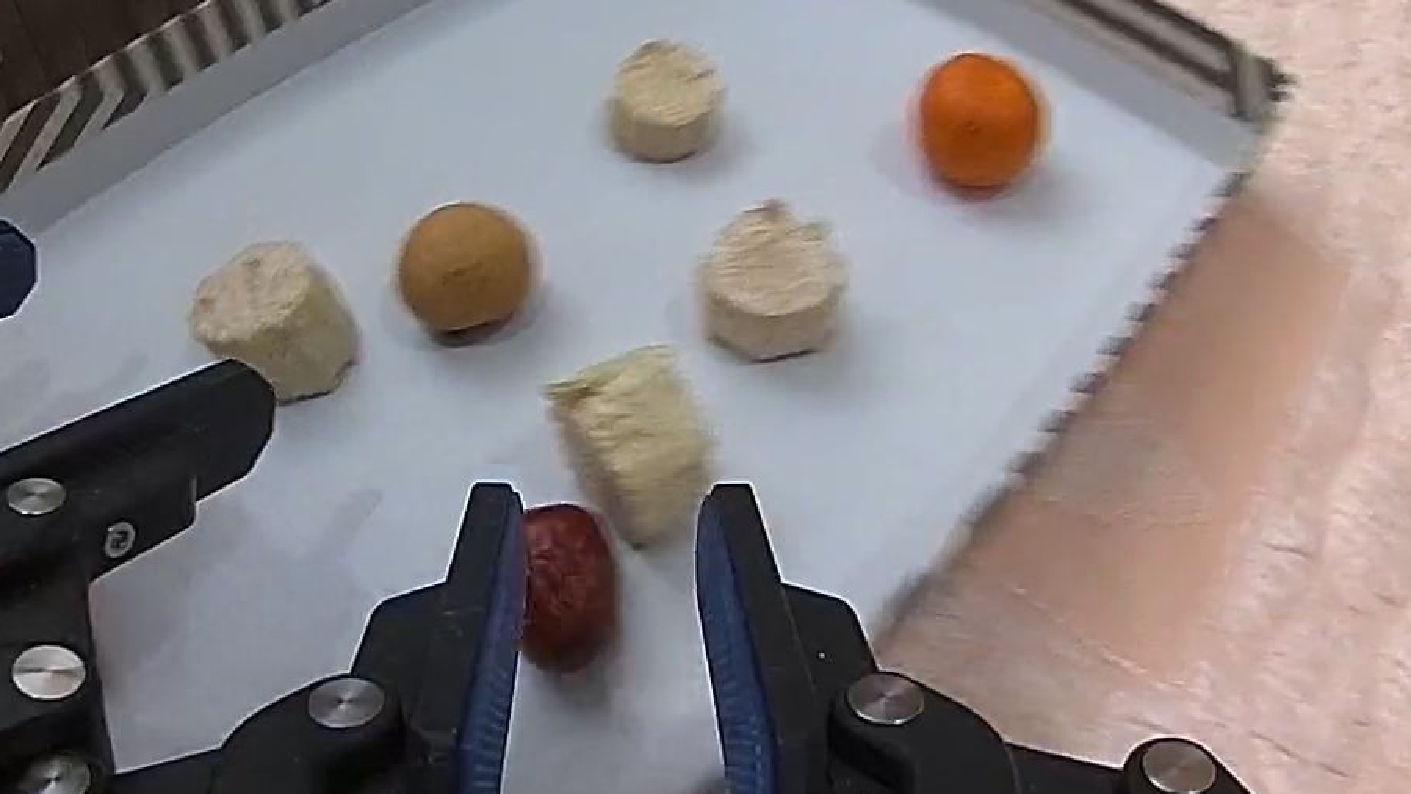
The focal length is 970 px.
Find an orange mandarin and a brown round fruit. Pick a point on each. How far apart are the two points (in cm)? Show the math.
Orange mandarin: pixel (974, 121), depth ≈ 20.4 cm
Brown round fruit: pixel (465, 270), depth ≈ 18.8 cm
Gap across the image ≈ 11.6 cm
Depth gap = 20.4 − 18.8 = 1.6 cm
Total distance = √(gap across the image² + depth gap²) = √(11.6² + 1.6²) = 11.7 cm
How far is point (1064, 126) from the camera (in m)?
0.23
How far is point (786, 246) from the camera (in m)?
0.19
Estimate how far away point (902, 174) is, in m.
0.22
